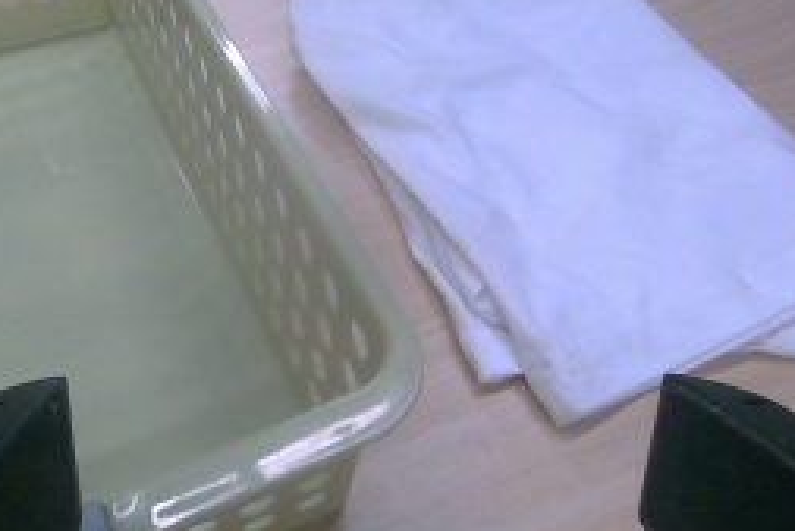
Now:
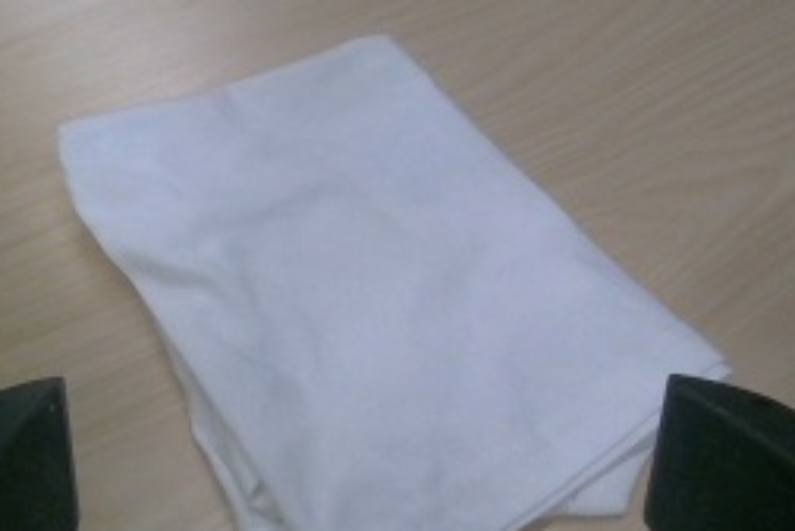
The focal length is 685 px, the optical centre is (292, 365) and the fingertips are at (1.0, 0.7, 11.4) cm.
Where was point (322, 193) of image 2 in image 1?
[527, 69]
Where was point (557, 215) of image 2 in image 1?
[754, 109]
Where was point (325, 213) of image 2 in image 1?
[531, 86]
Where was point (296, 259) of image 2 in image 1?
[506, 120]
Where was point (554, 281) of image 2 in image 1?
[751, 158]
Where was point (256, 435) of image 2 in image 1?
[480, 246]
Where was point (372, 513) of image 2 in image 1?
[586, 322]
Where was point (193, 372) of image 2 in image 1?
[416, 197]
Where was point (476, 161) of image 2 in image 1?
[672, 58]
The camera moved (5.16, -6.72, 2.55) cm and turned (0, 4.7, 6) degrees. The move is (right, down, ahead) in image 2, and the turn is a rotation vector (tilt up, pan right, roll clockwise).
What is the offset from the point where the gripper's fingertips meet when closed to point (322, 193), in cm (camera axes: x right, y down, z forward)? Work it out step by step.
Match in image 1: (527, 69)
Lens distortion: small
Corrected for the turn = (527, 69) rotated by (0, -4.7, -6) degrees = (435, 56)
Parallax in y = 56 - 193 = -137 px
Pixels from centre = 56 - 365 = -309 px
Depth = (focal length * move down - pixels from centre * move ahead) / parallax = (685 * (-6.72) - (-309) * 2.55) / (-137) = (-4603.2 - (-787.95)) / (-137) = -3815.25 / (-137) = 27.8 cm
Right of the camera = (x - centre x) * depth / focal length = (322 - 292) * 27.8 / 685 = 1.2 cm
Down from the camera = (y - centre y) * depth / focal length = (193 - 365) * 27.8 / 685 = -7.0 cm
From the fingertips = (right, down, depth) - fingertips = (1.2, -7.0, 27.8) - (1.0, 0.7, 11.4) = (0.2, -7.7, 16.4) cm
Between the fingers? no
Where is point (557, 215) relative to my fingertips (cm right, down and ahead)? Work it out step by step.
Match in image 1: (754, 109)
Lens distortion: small
Corrected for the turn = (754, 109) rotated by (0, -4.7, -6) degrees = (649, 79)
Parallax in y = 79 - 215 = -136 px
Pixels from centre = 79 - 365 = -286 px
Depth = (focal length * move down - pixels from centre * move ahead) / parallax = (685 * (-6.72) - (-286) * 2.55) / (-136) = (-4603.2 - (-729.3)) / (-136) = -3873.9 / (-136) = 28.5 cm
Right of the camera = (x - centre x) * depth / focal length = (557 - 292) * 28.5 / 685 = 11.0 cm
Down from the camera = (y - centre y) * depth / focal length = (215 - 365) * 28.5 / 685 = -6.2 cm
From the fingertips = (right, down, depth) - fingertips = (11.0, -6.2, 28.5) - (1.0, 0.7, 11.4) = (10.0, -6.9, 17.1) cm
Between the fingers? no
